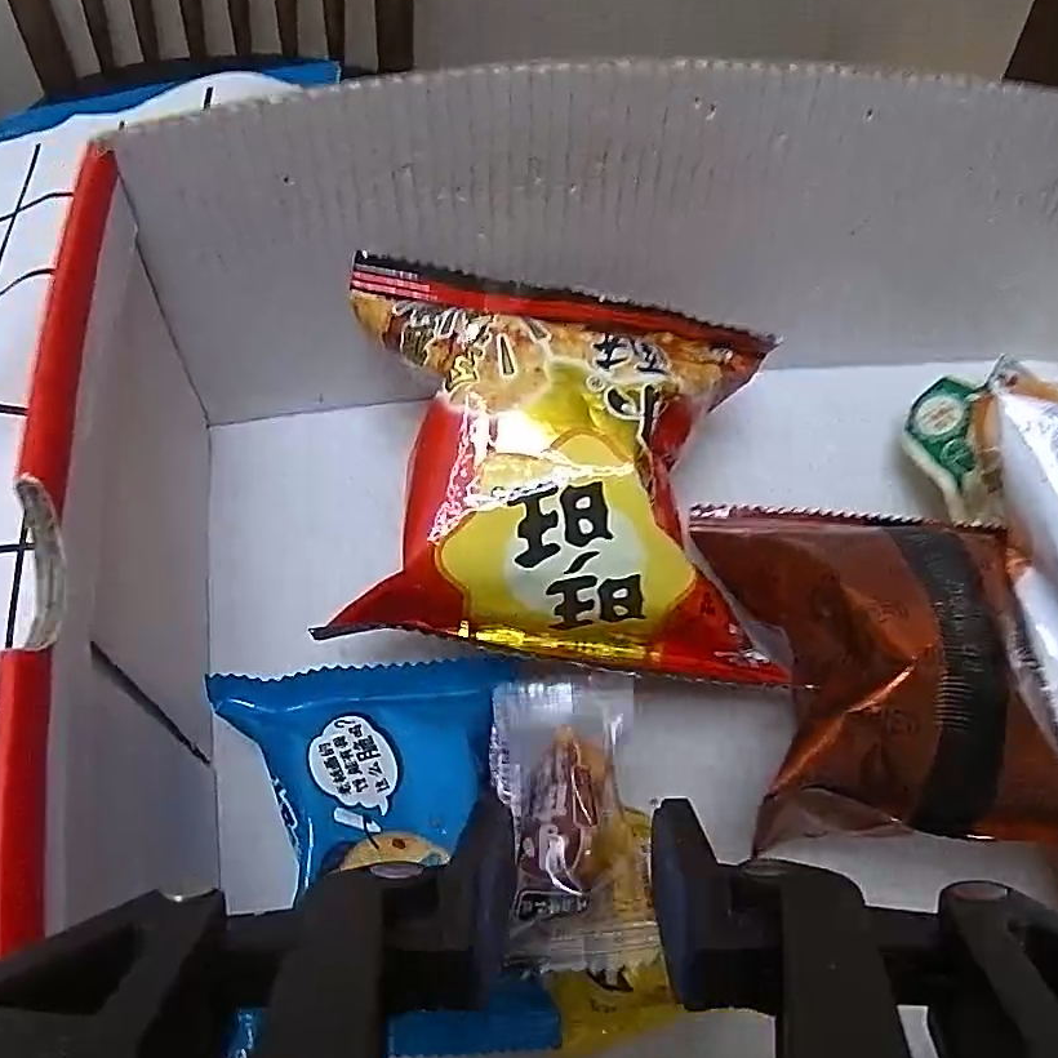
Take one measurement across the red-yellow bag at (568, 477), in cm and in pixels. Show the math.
Real size ≈ 8.3 cm
Edges: (550, 656), (588, 294)
Apparent size = √((588 − 550)² + (656 − 294)²) = 364 px
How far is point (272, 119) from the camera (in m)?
0.174
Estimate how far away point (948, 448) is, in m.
0.244
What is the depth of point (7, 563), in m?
0.238
